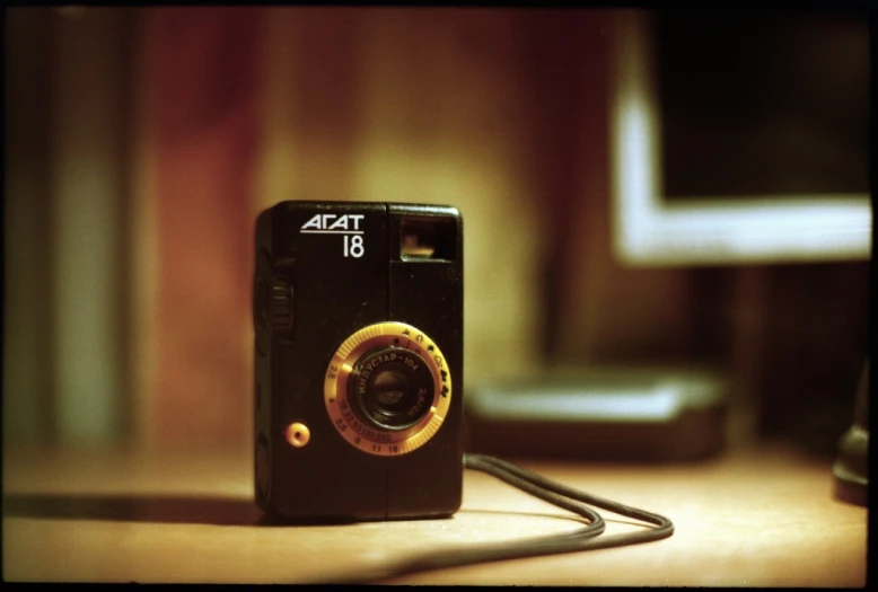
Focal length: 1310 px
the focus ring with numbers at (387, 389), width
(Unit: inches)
Somewhere near 1.8 inches.
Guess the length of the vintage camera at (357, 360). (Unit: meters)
I'd say 0.105 meters.
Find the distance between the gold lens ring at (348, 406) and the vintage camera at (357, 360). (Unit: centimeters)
Best guess: 1.6 centimeters.
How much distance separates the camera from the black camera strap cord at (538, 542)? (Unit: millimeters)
Around 402 millimeters.
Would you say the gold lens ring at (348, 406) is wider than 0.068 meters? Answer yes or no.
No.
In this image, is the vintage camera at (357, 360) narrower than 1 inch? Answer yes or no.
No.
